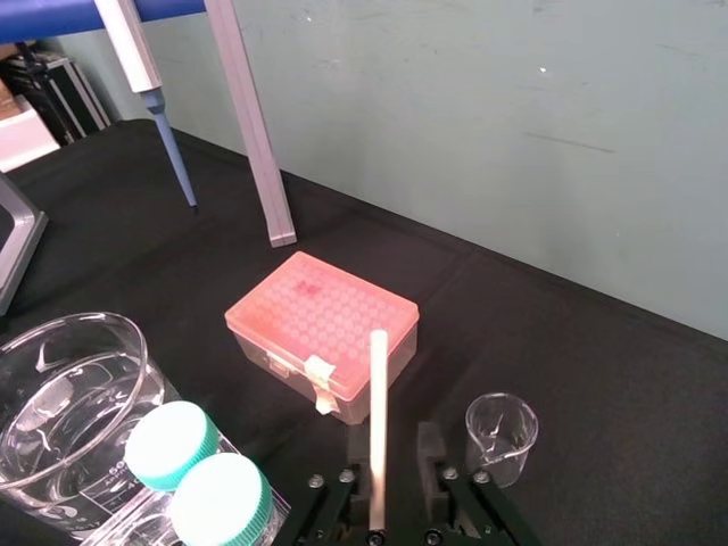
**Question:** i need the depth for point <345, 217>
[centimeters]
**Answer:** 48.3 centimeters from the camera.

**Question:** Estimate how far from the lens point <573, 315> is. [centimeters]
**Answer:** Maybe 35.9 centimeters.

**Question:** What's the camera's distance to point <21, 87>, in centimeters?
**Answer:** Estimated at 138.5 centimeters.

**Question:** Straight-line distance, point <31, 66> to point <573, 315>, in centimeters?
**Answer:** That's roughly 106.8 centimeters.

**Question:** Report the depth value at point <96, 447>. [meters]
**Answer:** About 0.195 meters from the camera.

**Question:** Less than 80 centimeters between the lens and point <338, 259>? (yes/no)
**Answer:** yes

